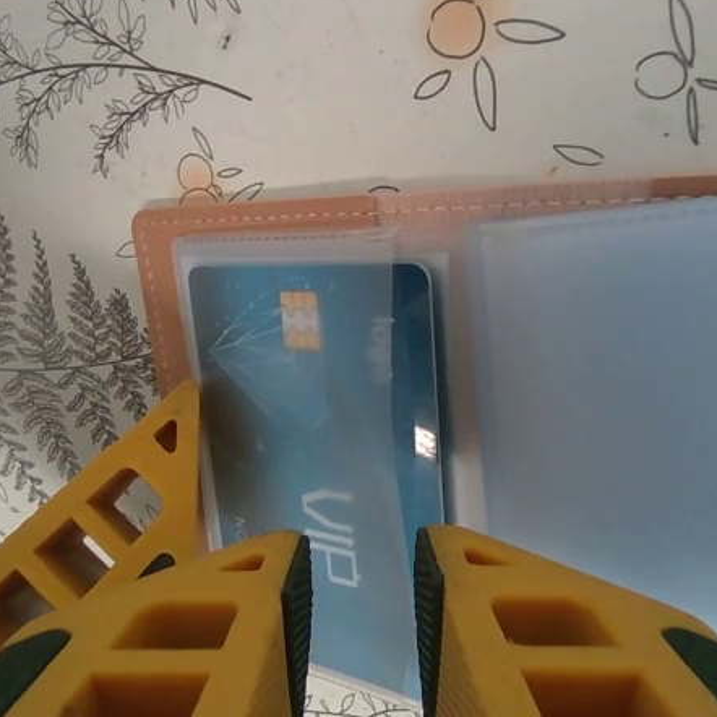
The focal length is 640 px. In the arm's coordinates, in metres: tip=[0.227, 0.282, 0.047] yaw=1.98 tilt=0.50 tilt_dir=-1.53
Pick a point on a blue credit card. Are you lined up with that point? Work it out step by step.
Blue credit card: pixel (326, 409)
Where the gripper would land: (428, 480)
Gap right in the image ≈ -0.020 m
Gap up in the image ≈ 0.010 m
Image right, in the arm's axes = (cos(yaw), sin(yaw)) = (cos(1.98), sin(1.98)) = (-0.398, 0.917)
Image up, in the arm's axes = (-sin(yaw), cos(yaw)) = (-0.917, -0.398)
Move = gap right × image right + gap up × image up = -0.020 × (-0.398, 0.917) + 0.010 × (-0.917, -0.398) = (-0.001, -0.022) m
Goal = tip + move = (0.227, 0.282) + (-0.001, -0.022) = (0.226, 0.260) m
Distance to move = √((-0.001)² + (-0.022)²) = 0.022 m
Lined up (within 0.02 m)? 0.022 ≥ 0.02, so no
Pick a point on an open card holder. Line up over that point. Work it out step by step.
Open card holder: pixel (260, 216)
Where the gripper would land: (428, 480)
Gap right in the image ≈ -0.039 m
Gap up in the image ≈ 0.044 m
Image right, in the arm's axes = (cos(yaw), sin(yaw)) = (cos(1.98), sin(1.98)) = (-0.398, 0.917)
Image up, in the arm's axes = (-sin(yaw), cos(yaw)) = (-0.917, -0.398)
Move = gap right × image right + gap up × image up = -0.039 × (-0.398, 0.917) + 0.044 × (-0.917, -0.398) = (-0.025, -0.053) m
Goal = tip + move = (0.227, 0.282) + (-0.025, -0.053) = (0.202, 0.229) m
Distance to move = √((-0.025)² + (-0.053)²) = 0.059 m
Lined up already (within 0.02 m)? 0.059 ≥ 0.02, so no
